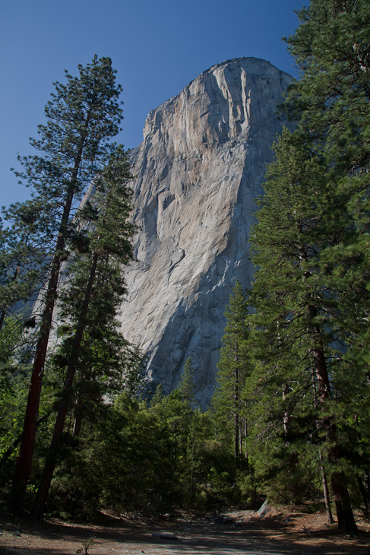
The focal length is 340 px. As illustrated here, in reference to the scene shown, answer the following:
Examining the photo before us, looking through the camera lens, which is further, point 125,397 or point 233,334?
point 233,334

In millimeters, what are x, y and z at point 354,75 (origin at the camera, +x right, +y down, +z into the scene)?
(4467, -5318, 9031)

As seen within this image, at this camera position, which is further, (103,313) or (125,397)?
(125,397)

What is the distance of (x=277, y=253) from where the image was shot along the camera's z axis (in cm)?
1177

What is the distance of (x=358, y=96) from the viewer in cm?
830

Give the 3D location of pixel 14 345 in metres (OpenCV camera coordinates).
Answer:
(-5.03, 2.01, 10.12)

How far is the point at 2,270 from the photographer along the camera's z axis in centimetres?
970

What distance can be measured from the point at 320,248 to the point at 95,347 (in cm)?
882

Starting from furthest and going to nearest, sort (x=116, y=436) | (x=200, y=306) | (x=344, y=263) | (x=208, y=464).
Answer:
(x=200, y=306) → (x=208, y=464) → (x=116, y=436) → (x=344, y=263)

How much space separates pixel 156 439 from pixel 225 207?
56.9 metres

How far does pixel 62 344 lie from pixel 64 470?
3.63m

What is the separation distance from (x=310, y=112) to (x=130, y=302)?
62.9 metres

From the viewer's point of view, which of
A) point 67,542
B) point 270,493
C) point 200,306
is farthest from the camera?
point 200,306

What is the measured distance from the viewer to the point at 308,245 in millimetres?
11445

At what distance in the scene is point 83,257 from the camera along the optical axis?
47.1 feet

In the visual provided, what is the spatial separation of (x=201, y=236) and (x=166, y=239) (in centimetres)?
1096

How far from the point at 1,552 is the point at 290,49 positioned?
15.3 m

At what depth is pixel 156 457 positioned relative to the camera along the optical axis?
46.0 feet

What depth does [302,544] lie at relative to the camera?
9508 mm

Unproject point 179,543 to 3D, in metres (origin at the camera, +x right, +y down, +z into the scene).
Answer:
(-0.14, 7.10, 9.16)

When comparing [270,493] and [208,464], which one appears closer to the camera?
[270,493]

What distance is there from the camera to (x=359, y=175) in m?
8.29

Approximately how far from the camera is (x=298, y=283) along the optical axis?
10.1 metres
